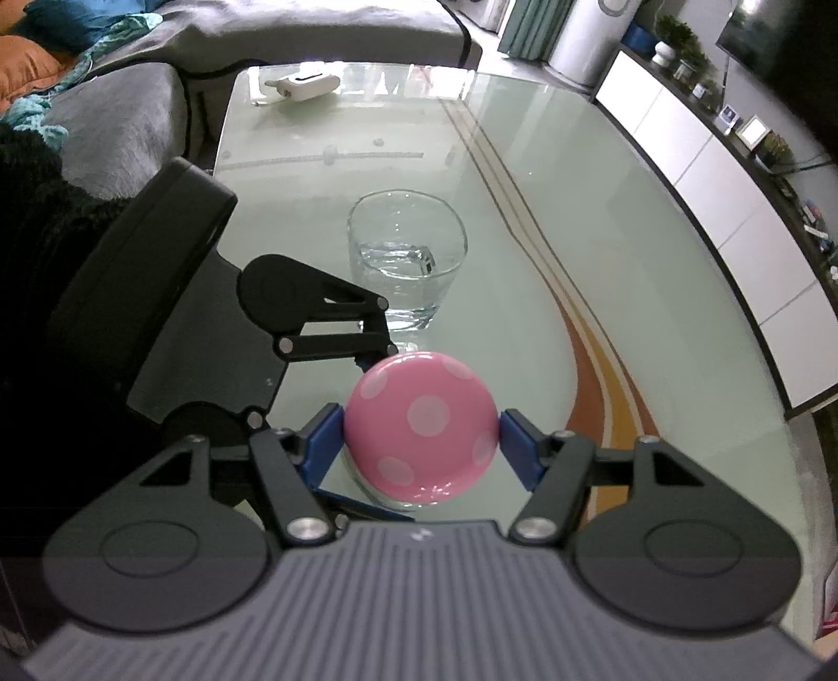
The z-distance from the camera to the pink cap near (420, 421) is 14.8 cm.
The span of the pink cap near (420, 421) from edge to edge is 6.1 cm.
